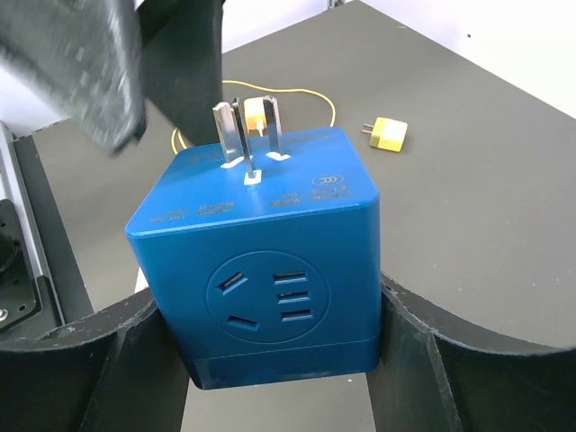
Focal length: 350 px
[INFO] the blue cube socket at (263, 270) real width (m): 0.055
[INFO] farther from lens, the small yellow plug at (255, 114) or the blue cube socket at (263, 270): small yellow plug
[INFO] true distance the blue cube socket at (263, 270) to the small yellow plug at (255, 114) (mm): 483
